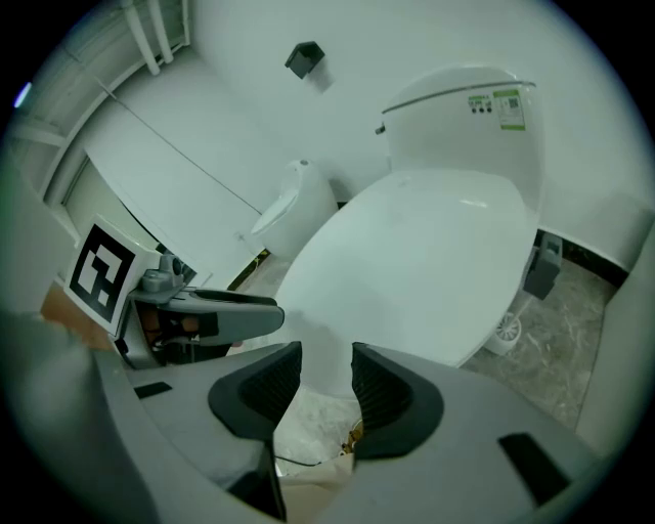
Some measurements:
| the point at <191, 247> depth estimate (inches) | 50.8 |
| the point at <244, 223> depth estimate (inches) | 59.0 |
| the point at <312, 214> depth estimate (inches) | 39.8 |
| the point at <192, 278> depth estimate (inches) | 55.9 |
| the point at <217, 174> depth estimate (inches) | 47.6 |
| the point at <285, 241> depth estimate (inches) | 39.9 |
